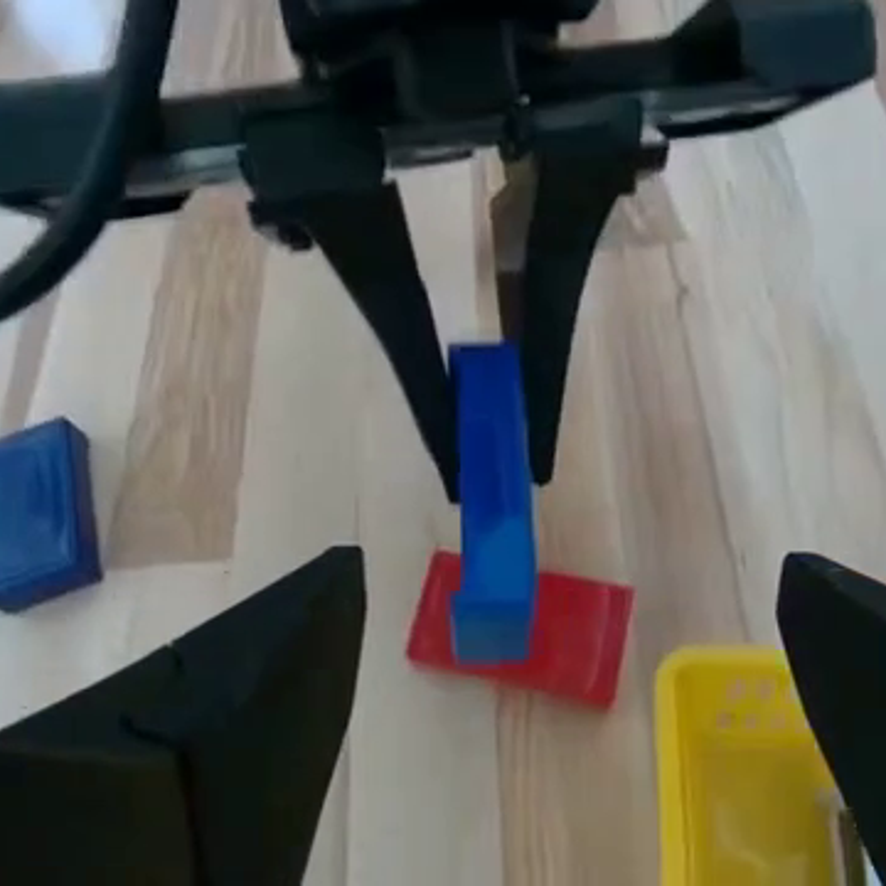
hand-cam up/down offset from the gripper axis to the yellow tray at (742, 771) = 10cm down
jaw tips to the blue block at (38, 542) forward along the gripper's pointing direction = 14cm
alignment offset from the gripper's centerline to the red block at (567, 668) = 1cm right; 8cm down
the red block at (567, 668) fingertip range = 13cm
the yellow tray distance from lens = 22cm
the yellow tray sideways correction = 6cm right
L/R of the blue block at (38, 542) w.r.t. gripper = left
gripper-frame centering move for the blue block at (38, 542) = 16cm left; 7cm down
